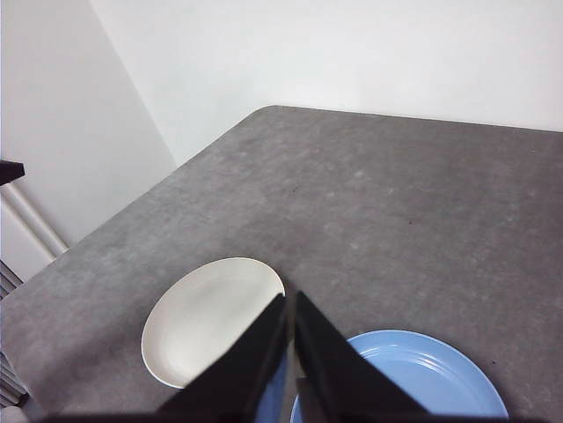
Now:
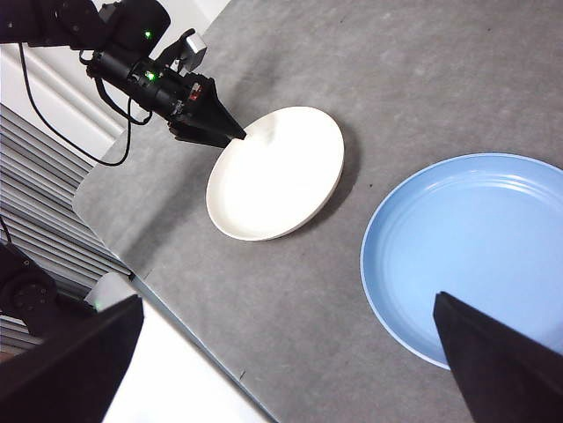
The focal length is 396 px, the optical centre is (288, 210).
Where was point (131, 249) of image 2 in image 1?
[44, 382]
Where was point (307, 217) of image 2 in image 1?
hidden
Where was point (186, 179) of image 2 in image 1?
[123, 310]
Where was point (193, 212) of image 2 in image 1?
[123, 348]
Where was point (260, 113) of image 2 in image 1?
[211, 257]
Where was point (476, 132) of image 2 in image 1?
[398, 308]
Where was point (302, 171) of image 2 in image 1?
[243, 320]
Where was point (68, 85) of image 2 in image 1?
[17, 191]
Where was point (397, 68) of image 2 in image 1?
[336, 239]
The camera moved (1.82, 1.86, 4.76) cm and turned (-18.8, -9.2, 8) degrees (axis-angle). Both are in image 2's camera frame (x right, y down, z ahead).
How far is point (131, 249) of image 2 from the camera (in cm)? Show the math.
In image 1: (44, 382)
Lens distortion: small
Without the rotation = (44, 382) rotated by (18.8, 9.2, -8) degrees = (154, 258)
Disparity in x = 154 - 131 = 23 px
Pixels from centre = 154 - 288 = -134 px
Depth = (focal length * move right - pixels from centre * move ahead) / disparity = (396 * 1.82 - (-134) * 4.76) / 23 = (720.72 - (-637.84)) / 23 = 1358.56 / 23 = 59.1 cm
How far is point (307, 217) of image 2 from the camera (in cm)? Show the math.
In image 1: hidden, so can't triangulate
Depth by eye ~ 44.1 cm
